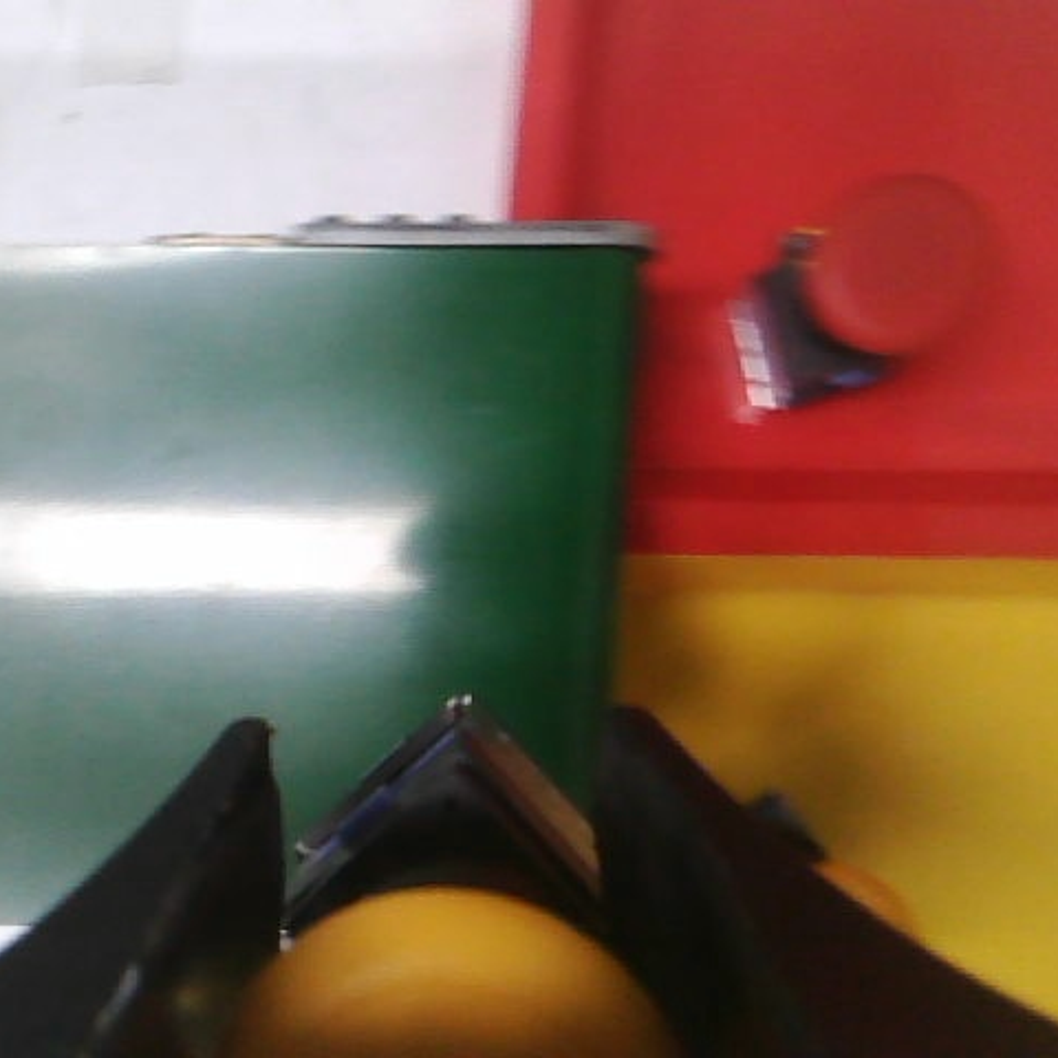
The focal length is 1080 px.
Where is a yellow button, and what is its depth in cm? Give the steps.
Location: (446, 970)
Edges: (265, 973), (627, 973)
Size in pixels = 627 - 265 = 362 px
Physical size ≈ 2.8 cm
Distance = focal length · physical size / size in pixels = 1080 · 2.8 / 362 = 8.4 cm
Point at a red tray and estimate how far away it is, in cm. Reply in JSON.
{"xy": [724, 265], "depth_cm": 30.5}
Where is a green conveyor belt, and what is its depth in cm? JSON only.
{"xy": [173, 552], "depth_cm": 23.9}
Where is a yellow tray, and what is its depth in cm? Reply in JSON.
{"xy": [878, 728], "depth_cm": 29.9}
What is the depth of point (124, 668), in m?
0.239
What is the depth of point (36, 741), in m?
0.239
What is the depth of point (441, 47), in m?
0.313
